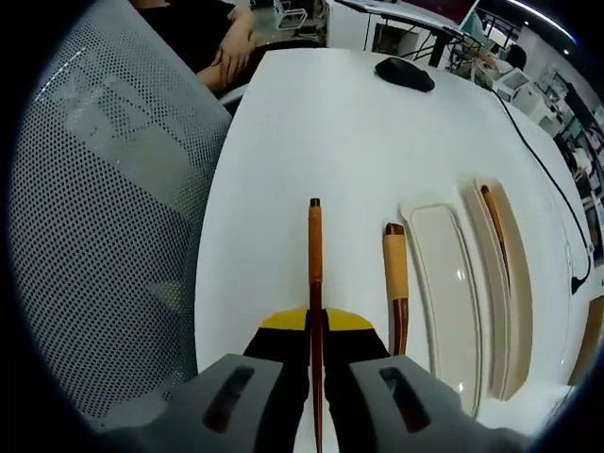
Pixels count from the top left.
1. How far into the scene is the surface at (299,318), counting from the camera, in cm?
9.1 centimeters from the camera.
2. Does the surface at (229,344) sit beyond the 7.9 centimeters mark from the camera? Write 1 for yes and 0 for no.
1
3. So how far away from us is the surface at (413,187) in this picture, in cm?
It's 15.9 centimeters away.
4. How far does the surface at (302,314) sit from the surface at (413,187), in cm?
They're about 13.9 centimeters apart.
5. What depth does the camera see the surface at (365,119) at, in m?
0.194 meters or so.
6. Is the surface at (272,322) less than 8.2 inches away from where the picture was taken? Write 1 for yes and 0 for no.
1
